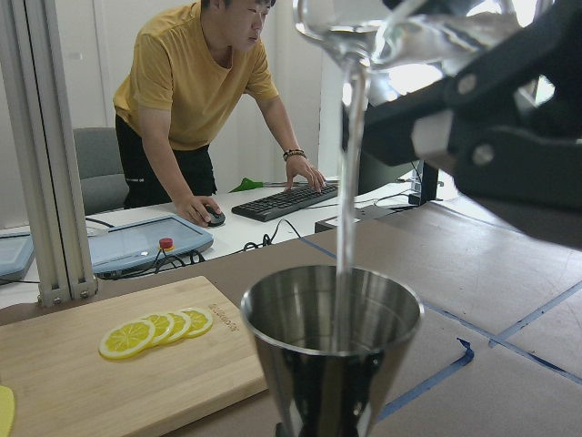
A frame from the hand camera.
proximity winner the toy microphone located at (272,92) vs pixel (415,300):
Not in this picture.
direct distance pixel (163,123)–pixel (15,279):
670mm.
